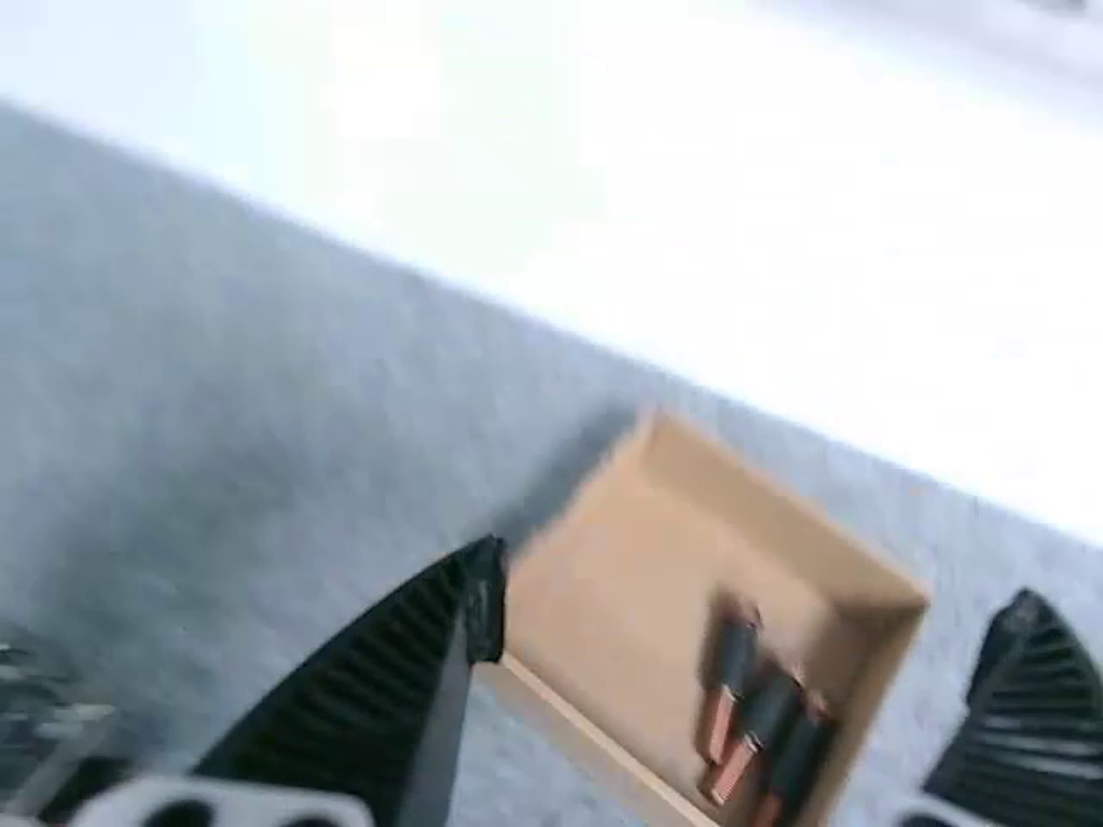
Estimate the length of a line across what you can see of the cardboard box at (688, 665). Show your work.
True size ≈ 15.9 cm
Opposite edges: (603, 783), (806, 505)
Apparent size = √((806 − 603)² + (783 − 505)²) = 344 px
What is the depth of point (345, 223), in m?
0.504
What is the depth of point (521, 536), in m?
0.402
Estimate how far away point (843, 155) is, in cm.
35.0
